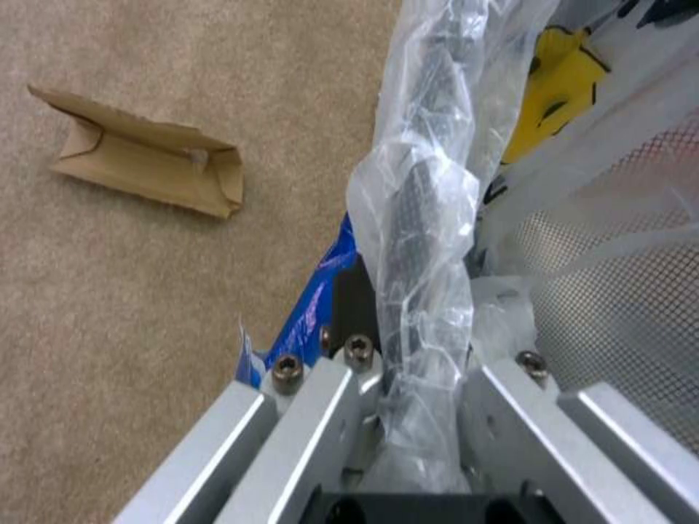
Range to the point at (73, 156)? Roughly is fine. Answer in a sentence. Relative to the camera, the point at (73, 156) sits at a depth of 402 mm.
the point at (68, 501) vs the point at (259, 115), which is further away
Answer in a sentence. Between the point at (259, 115) and the point at (68, 501), the one that lies farther from the camera is the point at (259, 115).
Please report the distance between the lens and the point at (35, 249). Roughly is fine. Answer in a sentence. Seen from the camera, the point at (35, 249) lies at a depth of 371 mm.
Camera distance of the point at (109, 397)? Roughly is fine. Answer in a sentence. Along the camera's viewing axis, the point at (109, 397) is 346 mm out.
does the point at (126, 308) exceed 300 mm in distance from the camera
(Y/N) Y
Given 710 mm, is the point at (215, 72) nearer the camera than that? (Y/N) Y
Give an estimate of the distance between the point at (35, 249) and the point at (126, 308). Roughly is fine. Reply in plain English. Straight-line distance, the point at (35, 249) to the point at (126, 308): 108 mm.
